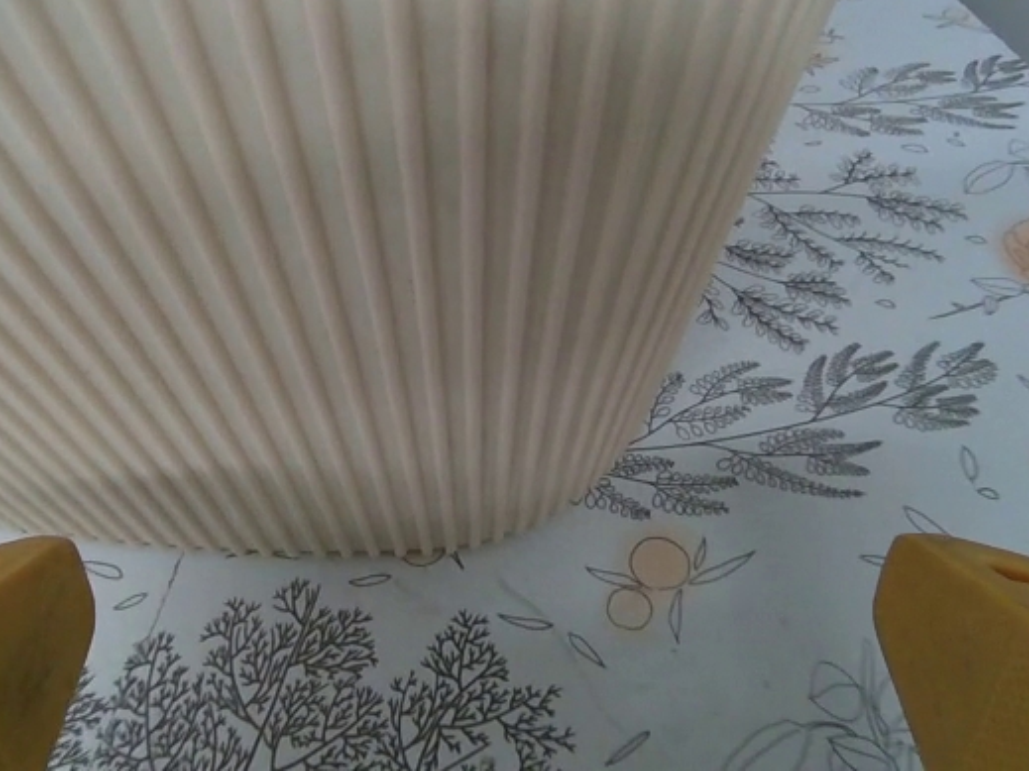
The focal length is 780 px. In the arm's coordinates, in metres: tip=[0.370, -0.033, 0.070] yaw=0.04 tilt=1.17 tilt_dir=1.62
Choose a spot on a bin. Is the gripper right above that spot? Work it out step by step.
Bin: pixel (338, 155)
Going straight down, the gripper lands at: (491, 701)
Offset right in the picture ≈ -0.013 m
Offset up in the picture ≈ 0.025 m
Picture right, in the arm's axes = (cos(yaw), sin(yaw)) = (cos(0.04), sin(0.04)) = (0.999, 0.040)
Picture up, in the arm's axes = (-sin(yaw), cos(yaw)) = (-0.040, 0.999)
Move = offset right · picture right + offset up · picture up = -0.013 · (0.999, 0.040) + 0.025 · (-0.040, 0.999) = (-0.014, 0.024) m
New position = tip + move = (0.370, -0.033) + (-0.014, 0.024) = (0.356, -0.009) m
Distance to move = √((-0.014)² + 0.024²) = 0.028 m
Lined up (within 0.02 m)? 0.028 ≥ 0.02, so no
